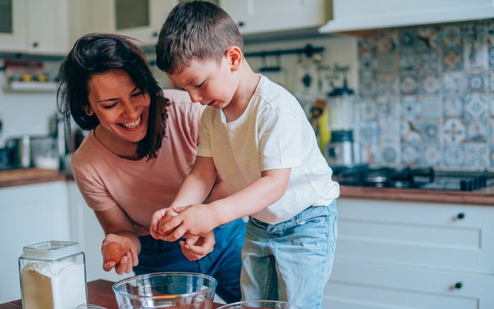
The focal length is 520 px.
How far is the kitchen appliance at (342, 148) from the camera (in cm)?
245.9
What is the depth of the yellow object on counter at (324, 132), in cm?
259.6
